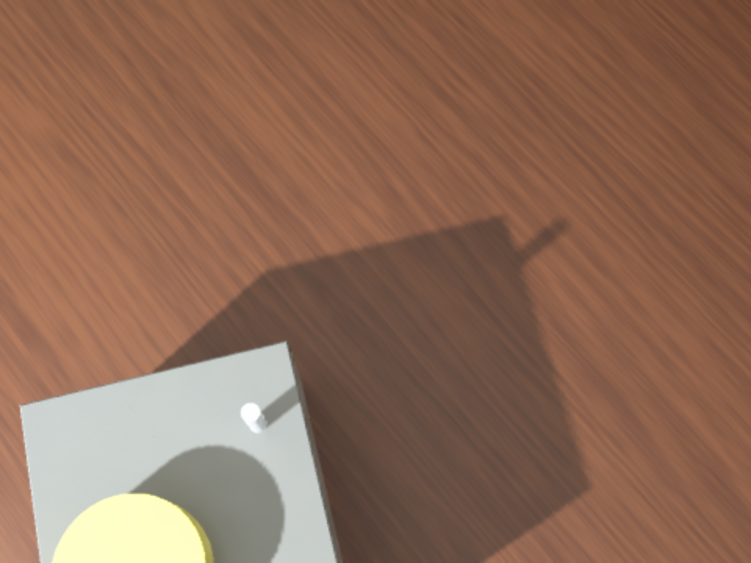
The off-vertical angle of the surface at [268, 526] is 90 degrees.
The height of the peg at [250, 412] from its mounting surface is 0.7 in.
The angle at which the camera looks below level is 72 degrees.
